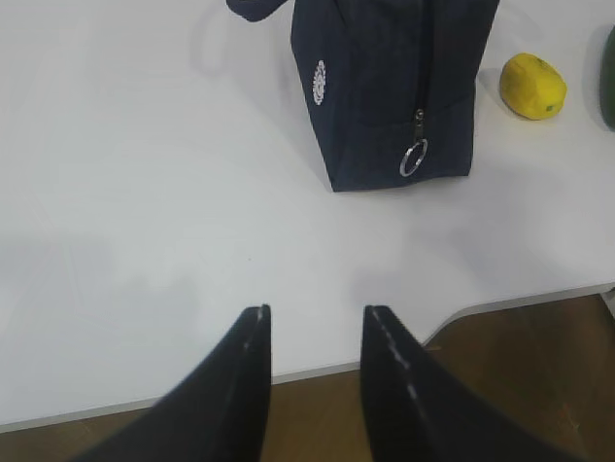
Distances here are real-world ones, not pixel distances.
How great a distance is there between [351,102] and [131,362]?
230 millimetres

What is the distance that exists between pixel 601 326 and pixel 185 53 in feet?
3.07

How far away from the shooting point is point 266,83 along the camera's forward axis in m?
0.48

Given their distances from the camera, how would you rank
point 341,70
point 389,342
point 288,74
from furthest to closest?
point 288,74 > point 341,70 > point 389,342

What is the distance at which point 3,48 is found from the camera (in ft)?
1.69

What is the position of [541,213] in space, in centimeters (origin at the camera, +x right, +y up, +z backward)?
(19.0, 1.4, -39.0)

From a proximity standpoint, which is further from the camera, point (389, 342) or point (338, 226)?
point (338, 226)

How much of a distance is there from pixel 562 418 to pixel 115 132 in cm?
88.7

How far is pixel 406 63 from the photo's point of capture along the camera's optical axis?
0.974ft

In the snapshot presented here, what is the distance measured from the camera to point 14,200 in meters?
0.40

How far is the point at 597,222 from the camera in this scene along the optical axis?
38.6 centimetres

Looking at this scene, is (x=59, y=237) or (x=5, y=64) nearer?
(x=59, y=237)

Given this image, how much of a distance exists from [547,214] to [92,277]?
36.0cm

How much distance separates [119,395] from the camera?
316mm

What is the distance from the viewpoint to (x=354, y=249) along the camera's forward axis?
373 millimetres

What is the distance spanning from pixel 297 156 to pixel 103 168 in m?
0.17

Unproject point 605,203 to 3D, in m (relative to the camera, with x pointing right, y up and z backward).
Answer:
(0.244, 0.022, -0.394)

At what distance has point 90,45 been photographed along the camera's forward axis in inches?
20.23

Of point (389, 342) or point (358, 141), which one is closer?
point (389, 342)

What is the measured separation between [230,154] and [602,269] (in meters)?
0.31

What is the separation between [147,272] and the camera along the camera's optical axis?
36.4 centimetres

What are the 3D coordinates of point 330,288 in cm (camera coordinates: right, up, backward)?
(1.7, -4.2, -35.6)

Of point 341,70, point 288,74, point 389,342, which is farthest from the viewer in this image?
point 288,74
